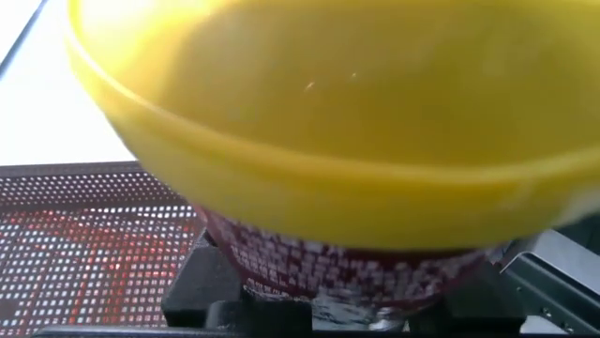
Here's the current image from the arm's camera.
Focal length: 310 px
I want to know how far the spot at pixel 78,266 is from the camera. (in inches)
The camera is separated from the spot at pixel 78,266 by 16.1 in.
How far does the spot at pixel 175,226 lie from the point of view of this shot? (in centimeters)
Along the camera's viewing axis, the spot at pixel 175,226 is 43.7 cm out.
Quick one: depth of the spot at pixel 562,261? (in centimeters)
The camera sees the spot at pixel 562,261 at a depth of 37.2 cm.
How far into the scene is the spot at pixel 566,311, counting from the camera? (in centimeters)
Looking through the camera, the spot at pixel 566,311 is about 36.9 cm away.
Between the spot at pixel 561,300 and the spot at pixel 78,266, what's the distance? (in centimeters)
The distance from the spot at pixel 561,300 to the spot at pixel 78,266 is 62.0 cm.
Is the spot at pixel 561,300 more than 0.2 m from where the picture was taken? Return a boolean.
true
